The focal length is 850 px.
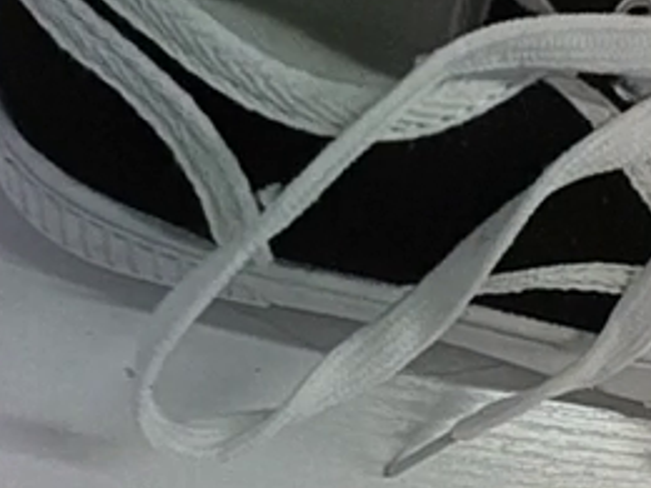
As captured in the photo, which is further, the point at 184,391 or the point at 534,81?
the point at 184,391

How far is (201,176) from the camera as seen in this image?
4.82 inches

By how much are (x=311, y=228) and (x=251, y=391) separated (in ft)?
0.19

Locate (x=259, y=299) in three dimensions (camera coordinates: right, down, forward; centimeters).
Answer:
(-1.2, 1.0, 15.8)

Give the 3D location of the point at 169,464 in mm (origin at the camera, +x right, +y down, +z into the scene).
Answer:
(-32, 46, 171)

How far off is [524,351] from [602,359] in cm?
1.5

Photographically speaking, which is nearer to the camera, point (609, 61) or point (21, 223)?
point (609, 61)

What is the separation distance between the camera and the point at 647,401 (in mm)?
170

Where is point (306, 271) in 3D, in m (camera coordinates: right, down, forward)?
(-0.003, 0.004, 0.140)

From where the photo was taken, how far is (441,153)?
12.5 cm

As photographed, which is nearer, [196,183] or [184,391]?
[196,183]

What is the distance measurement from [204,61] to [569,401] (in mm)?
117

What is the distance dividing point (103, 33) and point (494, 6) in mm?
68

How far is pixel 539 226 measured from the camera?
0.13m

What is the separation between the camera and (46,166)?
13.7cm

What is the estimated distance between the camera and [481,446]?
0.18 metres

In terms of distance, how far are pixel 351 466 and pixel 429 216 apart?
68 mm

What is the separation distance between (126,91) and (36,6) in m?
0.02

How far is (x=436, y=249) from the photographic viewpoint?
13.5cm

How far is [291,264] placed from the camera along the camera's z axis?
139 millimetres

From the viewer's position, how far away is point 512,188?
0.426 feet
